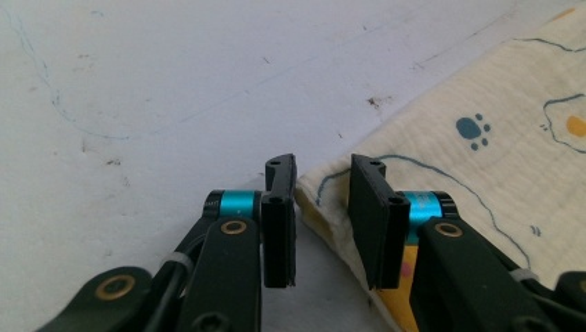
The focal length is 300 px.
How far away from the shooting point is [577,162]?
0.117 meters

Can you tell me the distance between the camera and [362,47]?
165mm

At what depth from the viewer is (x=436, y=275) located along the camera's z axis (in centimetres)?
6.1

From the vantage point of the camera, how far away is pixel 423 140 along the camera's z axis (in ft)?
0.375

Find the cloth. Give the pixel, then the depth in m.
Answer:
(484,173), 0.108 m

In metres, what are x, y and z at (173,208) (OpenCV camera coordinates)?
(-0.043, 0.015, 0.108)

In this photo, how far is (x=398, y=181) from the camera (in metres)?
0.103

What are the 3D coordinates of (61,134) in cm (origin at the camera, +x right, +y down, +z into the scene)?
(-9.3, -1.3, 11.9)

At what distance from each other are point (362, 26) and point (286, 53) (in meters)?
0.053

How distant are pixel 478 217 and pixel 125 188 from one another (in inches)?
4.86

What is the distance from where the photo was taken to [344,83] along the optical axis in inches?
5.87

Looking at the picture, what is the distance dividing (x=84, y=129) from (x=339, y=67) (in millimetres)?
120

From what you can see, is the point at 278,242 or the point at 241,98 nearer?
the point at 278,242

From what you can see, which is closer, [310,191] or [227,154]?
[310,191]

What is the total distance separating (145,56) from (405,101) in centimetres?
13.0

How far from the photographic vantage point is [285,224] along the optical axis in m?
0.071

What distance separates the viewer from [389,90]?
0.489ft

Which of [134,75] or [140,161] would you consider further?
[134,75]
